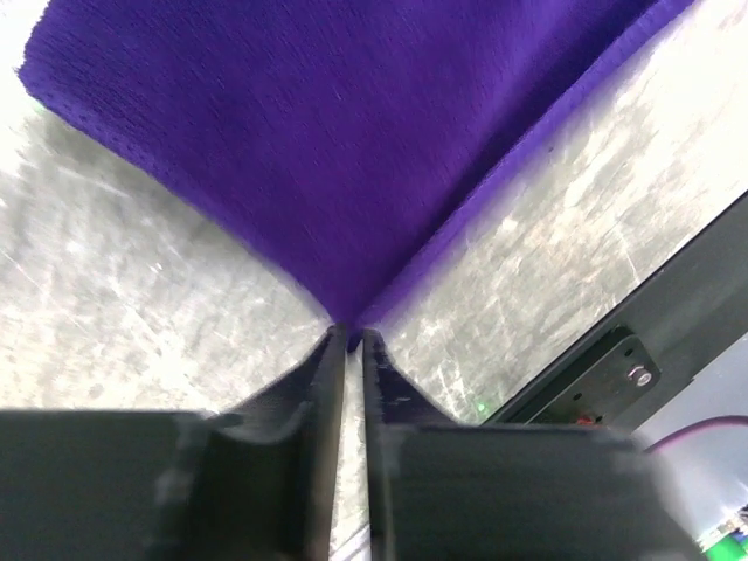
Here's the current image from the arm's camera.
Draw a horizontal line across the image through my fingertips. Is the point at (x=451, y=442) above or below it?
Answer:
below
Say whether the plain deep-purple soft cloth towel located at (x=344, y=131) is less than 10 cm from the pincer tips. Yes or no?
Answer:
yes
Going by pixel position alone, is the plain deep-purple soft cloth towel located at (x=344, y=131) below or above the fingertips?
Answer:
above
